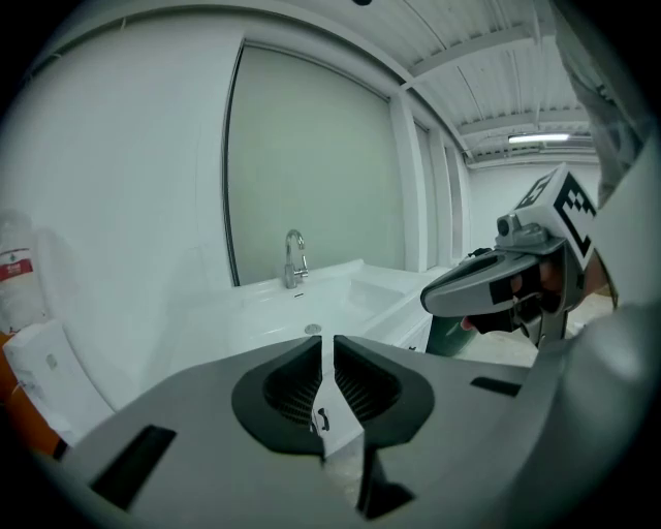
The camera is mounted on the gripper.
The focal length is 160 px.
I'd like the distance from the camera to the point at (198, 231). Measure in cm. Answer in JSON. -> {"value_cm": 50.0}
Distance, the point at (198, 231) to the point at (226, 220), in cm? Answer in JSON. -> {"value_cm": 19.9}
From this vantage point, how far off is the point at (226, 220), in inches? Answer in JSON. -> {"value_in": 26.7}
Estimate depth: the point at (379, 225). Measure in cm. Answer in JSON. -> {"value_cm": 132.3}
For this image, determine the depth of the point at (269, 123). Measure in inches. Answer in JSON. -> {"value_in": 28.0}
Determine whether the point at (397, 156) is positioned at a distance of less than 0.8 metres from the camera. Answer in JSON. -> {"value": false}
